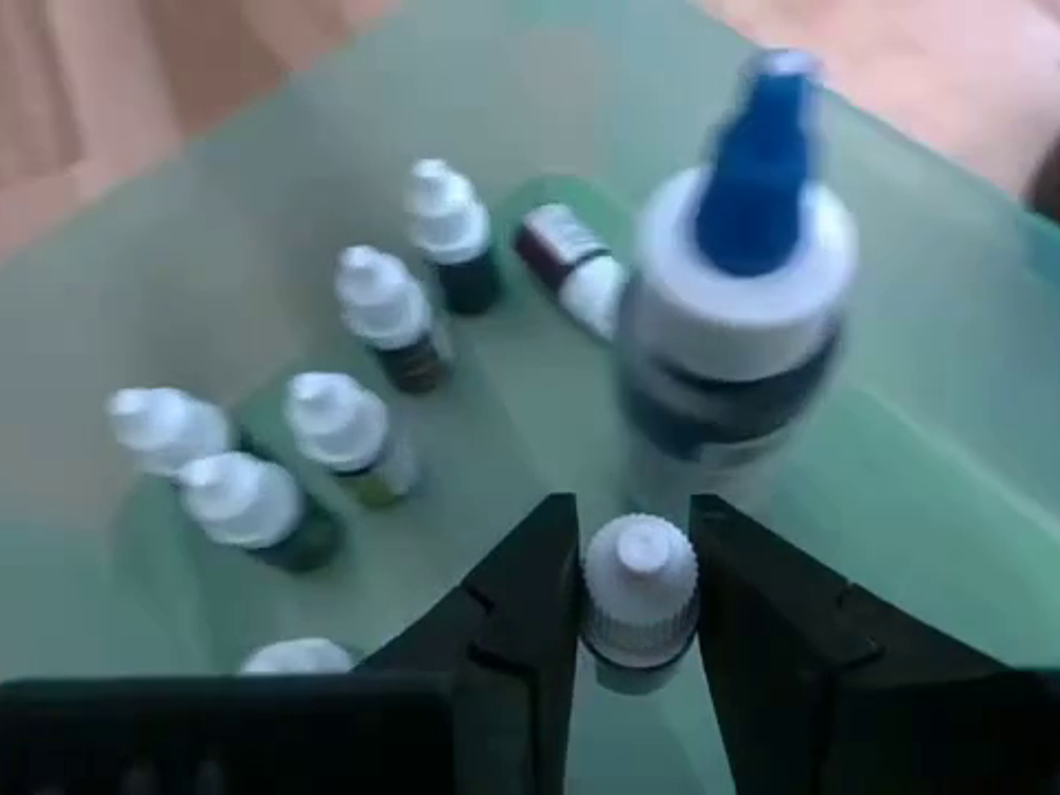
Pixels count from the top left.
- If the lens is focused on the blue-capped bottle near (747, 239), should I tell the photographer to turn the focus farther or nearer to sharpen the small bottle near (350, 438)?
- farther
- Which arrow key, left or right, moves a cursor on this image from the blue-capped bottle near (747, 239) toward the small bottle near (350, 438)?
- left
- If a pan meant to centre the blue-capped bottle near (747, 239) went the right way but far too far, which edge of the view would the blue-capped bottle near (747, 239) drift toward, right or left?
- left
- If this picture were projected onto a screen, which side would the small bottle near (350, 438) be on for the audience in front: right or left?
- left
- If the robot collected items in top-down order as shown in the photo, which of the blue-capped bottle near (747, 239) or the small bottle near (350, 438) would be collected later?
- the small bottle
